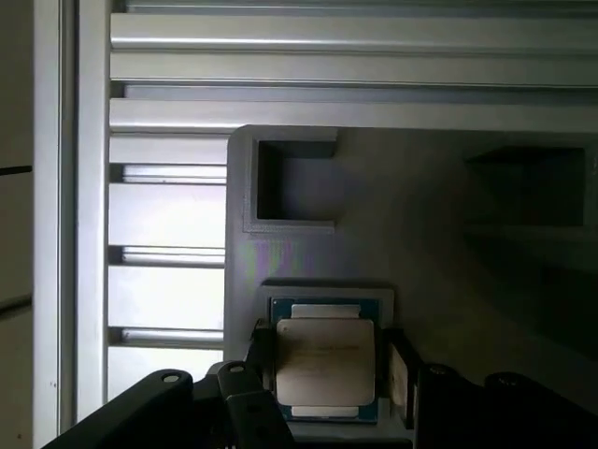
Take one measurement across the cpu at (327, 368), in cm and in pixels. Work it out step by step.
True size: about 5.6 cm
Opposite edges: (327, 292), (327, 422)
Size in pixels = 422 - 292 = 130 px
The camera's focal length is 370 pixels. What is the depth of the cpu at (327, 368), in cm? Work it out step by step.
Depth = focal length * true size / size in pixels = 370 * 5.6 / 130 = 15.9 cm
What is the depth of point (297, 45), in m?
0.17
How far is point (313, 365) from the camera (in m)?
0.15
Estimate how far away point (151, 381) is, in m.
0.10
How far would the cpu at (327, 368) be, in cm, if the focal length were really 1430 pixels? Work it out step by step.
Depth = focal length * true size / size in pixels = 1430 * 5.6 / 130 = 61.6 cm
